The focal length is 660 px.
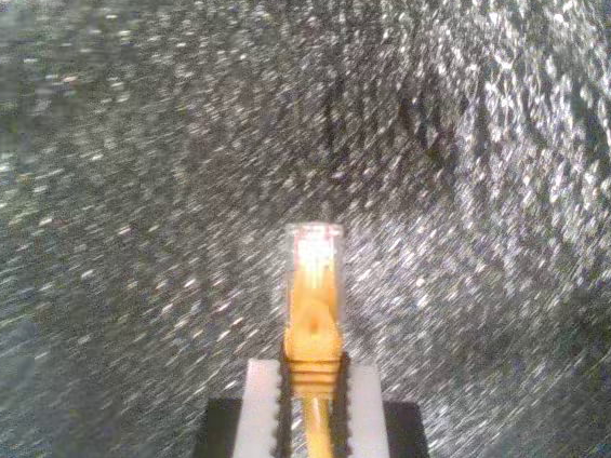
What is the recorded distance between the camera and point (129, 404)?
307mm

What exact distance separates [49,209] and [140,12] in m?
0.092

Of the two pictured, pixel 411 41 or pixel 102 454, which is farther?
pixel 102 454

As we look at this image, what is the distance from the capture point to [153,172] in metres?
0.281

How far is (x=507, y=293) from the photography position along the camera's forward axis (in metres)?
0.289

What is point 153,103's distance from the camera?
27.4 cm

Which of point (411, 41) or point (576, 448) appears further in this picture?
point (576, 448)

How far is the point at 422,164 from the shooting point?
276mm

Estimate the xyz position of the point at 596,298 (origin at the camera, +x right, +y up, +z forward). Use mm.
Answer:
(128, -31, 288)

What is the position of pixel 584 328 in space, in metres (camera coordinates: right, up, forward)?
(0.124, -0.044, 0.292)

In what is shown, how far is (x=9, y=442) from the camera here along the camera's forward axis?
312 millimetres

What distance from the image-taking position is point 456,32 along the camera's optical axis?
0.262 metres

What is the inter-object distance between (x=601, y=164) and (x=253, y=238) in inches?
5.89

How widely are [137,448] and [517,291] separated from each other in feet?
0.620

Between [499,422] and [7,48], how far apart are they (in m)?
0.266

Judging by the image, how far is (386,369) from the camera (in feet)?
0.976

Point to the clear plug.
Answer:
(315, 247)
